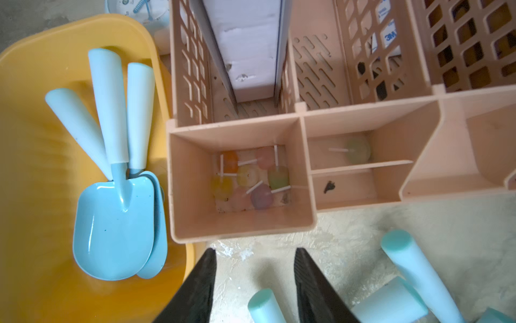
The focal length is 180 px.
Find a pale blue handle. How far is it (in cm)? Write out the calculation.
Location: (65, 103)
Edge pixels: (55, 89), (107, 159)
Apparent size = sqrt((107 - 55)**2 + (159 - 89)**2) = 87 px
Real size ~ 8.2 cm
Depth = focal length * real size / apparent size = 180 * 8.2 / 87 = 17.0 cm
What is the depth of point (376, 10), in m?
0.149
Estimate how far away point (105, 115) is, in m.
0.174
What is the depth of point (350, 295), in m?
0.182
